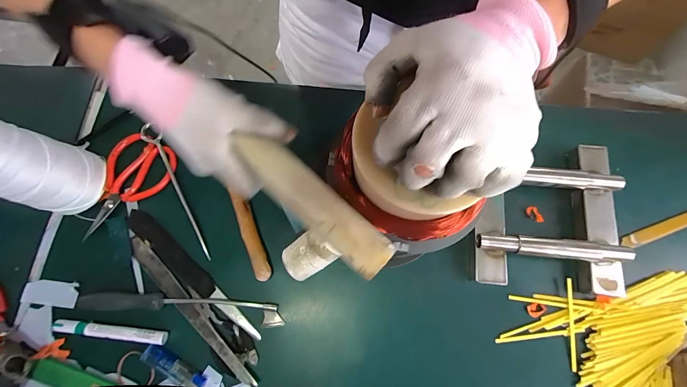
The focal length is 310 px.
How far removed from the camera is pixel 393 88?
0.627ft

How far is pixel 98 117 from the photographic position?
0.46 m

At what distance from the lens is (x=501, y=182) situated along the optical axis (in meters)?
0.18

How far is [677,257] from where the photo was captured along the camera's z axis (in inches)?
17.64

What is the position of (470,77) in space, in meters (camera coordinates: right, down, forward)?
(0.067, -0.062, 0.162)

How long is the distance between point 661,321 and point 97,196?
73.9cm

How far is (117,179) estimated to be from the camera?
0.43 meters

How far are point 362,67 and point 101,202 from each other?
422 mm

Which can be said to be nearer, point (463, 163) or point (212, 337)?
point (463, 163)

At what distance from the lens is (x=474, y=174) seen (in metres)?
0.16

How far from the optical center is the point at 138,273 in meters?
0.40

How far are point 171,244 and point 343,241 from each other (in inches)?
11.21

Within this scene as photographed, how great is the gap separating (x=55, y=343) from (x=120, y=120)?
0.31 meters

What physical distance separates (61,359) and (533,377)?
1.891ft

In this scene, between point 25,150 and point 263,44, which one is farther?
point 263,44

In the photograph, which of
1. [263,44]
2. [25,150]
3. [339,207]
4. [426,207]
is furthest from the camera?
[263,44]

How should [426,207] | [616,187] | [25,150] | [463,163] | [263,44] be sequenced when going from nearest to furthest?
1. [463,163]
2. [426,207]
3. [25,150]
4. [616,187]
5. [263,44]

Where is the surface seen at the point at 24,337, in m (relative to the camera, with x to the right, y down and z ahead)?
(-0.400, 0.181, 0.382)

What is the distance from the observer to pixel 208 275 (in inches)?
15.99

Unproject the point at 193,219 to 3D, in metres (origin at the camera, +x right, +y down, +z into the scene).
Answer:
(-0.205, 0.036, 0.417)

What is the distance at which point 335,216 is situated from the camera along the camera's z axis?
246mm

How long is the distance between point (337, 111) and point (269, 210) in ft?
0.56
